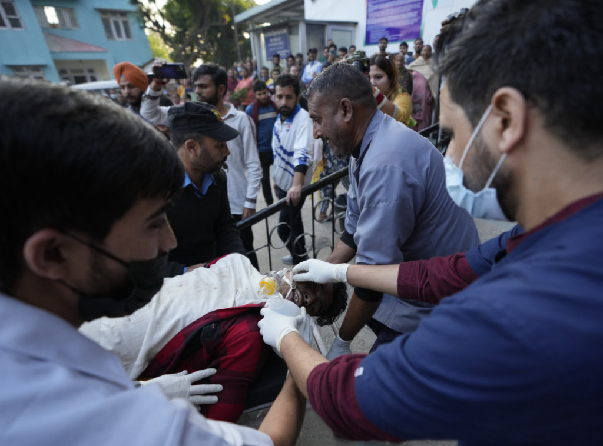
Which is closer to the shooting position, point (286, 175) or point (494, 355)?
point (494, 355)

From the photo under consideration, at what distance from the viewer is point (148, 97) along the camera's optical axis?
12.6ft

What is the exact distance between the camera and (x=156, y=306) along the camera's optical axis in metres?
1.75

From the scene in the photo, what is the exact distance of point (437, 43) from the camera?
117 cm

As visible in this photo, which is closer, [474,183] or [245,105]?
[474,183]

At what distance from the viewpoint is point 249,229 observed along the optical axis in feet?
11.5

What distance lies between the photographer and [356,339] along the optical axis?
265 cm

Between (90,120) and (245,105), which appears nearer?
(90,120)

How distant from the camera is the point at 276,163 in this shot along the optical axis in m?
4.11

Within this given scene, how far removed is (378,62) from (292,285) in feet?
9.96

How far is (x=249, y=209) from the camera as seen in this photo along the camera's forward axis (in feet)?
11.9

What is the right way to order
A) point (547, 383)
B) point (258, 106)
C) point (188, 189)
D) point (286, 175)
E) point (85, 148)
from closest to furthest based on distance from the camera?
point (547, 383), point (85, 148), point (188, 189), point (286, 175), point (258, 106)

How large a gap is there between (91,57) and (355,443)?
2933 centimetres

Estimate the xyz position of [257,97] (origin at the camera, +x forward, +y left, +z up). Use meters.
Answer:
(4.81, 0.67, 1.89)

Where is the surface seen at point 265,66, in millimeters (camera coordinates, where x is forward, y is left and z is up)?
(15898, 1806, 7826)

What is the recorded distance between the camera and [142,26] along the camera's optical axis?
25062 mm

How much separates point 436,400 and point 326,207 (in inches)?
162

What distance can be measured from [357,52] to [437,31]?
21.9 feet

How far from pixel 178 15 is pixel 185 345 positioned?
3107 cm

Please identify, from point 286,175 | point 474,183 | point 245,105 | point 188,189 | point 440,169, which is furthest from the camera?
point 245,105

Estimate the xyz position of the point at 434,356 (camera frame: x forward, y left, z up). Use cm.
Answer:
(67, -28, -28)

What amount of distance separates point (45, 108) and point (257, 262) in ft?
9.56

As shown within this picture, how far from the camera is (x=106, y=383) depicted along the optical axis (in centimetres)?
74
